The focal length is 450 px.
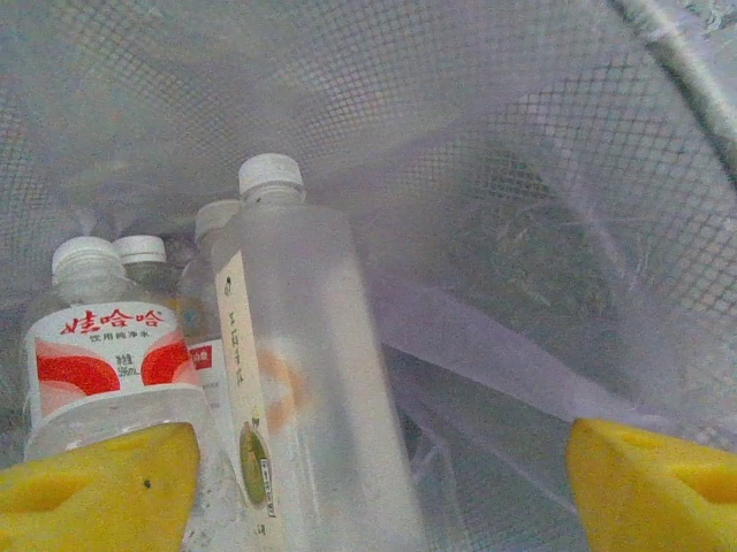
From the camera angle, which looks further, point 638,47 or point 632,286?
point 632,286

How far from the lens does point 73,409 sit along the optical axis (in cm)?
16.4

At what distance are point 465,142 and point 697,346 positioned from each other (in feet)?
0.298

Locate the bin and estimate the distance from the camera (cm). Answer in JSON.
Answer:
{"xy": [518, 138], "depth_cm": 14.1}

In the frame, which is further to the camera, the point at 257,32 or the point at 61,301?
the point at 61,301

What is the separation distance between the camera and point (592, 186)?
0.131 m

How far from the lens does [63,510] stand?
0.060 metres

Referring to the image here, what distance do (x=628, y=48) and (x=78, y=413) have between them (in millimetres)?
208

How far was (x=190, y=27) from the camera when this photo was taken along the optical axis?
129 mm

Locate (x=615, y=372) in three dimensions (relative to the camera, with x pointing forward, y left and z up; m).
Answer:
(0.136, -0.073, -0.029)

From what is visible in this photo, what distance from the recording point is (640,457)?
71 millimetres

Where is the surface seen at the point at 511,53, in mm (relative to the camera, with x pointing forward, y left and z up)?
(124, -38, 62)

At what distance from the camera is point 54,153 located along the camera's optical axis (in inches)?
6.35

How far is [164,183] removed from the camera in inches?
8.22

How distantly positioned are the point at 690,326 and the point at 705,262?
17 mm

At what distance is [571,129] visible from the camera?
128mm

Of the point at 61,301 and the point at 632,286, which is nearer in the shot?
the point at 632,286

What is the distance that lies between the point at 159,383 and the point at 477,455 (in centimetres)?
13.5
